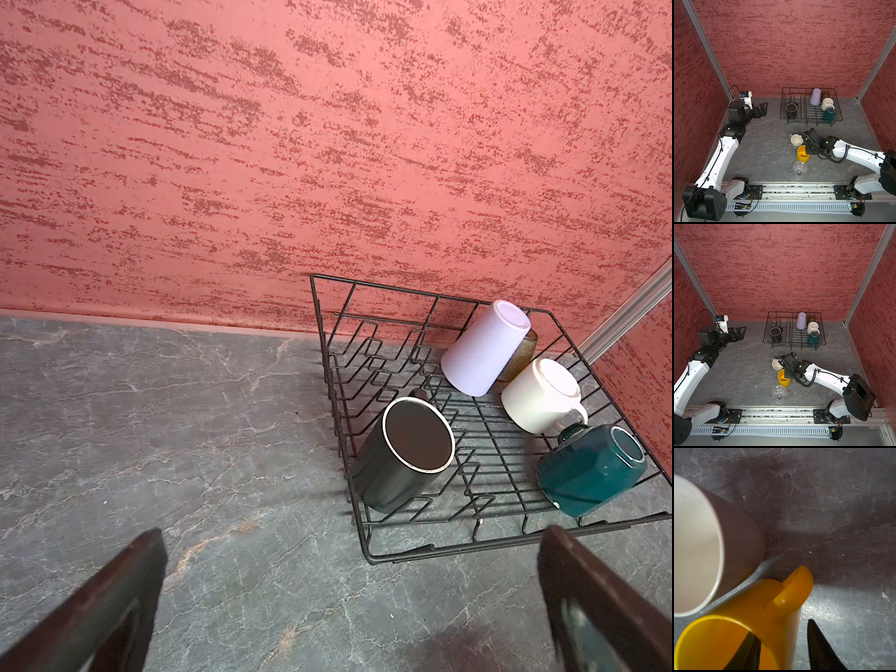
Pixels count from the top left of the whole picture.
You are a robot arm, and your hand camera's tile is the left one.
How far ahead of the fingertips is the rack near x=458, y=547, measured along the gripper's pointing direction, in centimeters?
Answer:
22.4 centimeters from the fingertips.
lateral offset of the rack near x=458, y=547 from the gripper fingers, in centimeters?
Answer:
Around 12.7 centimeters to the right.
